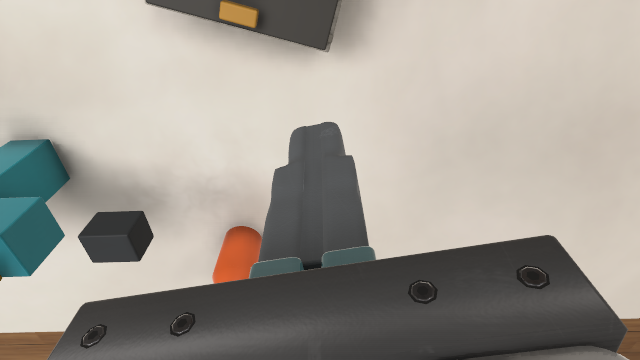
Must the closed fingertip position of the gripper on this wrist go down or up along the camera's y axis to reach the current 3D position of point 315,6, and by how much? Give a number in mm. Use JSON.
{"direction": "up", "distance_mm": 130}

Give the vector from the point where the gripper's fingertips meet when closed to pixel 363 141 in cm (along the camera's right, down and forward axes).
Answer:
(5.3, -3.6, 28.2)

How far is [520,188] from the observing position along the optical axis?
47.5cm

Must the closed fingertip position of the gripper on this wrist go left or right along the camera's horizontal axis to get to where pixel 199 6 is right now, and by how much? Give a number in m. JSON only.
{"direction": "left", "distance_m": 0.099}

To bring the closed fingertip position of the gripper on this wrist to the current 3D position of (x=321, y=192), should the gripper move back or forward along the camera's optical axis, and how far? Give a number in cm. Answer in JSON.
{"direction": "back", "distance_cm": 4.7}

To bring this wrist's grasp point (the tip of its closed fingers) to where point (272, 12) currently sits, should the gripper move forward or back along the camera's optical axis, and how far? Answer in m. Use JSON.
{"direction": "forward", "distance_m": 0.137}

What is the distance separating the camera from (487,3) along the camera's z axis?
0.35 metres

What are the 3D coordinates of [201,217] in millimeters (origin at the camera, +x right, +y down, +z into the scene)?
(-170, 54, 505)

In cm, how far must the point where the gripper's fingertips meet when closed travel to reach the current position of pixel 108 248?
25.5

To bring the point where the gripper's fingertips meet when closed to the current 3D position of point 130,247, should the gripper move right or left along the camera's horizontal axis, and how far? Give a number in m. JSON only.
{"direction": "left", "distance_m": 0.167}

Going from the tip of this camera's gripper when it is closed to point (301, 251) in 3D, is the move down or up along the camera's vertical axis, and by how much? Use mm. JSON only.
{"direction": "down", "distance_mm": 30}

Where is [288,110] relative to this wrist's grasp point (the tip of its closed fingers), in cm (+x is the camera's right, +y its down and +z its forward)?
(-3.7, -6.9, 25.9)

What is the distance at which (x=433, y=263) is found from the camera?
64mm

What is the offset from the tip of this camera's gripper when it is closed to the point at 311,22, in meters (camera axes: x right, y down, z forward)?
(-0.007, -0.120, 0.142)

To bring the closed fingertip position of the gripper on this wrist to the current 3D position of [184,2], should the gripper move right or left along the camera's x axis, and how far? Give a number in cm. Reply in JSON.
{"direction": "left", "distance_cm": 11.0}

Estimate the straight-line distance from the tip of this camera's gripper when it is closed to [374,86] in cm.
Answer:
26.7

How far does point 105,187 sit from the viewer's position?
0.48m

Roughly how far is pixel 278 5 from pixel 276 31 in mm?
20

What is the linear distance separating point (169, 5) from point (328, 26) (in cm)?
13.1

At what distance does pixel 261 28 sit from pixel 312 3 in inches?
1.86
